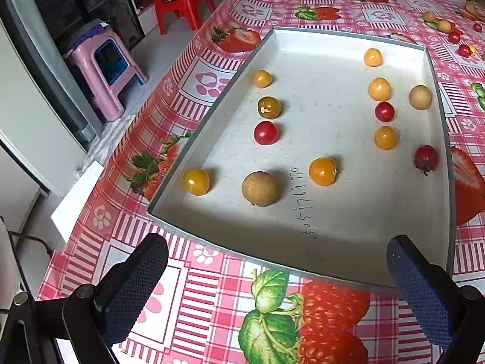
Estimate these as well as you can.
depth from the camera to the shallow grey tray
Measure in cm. 19.4 centimetres
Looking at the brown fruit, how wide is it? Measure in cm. 2.7 centimetres
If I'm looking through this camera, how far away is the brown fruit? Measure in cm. 18.6 centimetres
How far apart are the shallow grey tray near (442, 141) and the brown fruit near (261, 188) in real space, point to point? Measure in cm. 15.8 centimetres
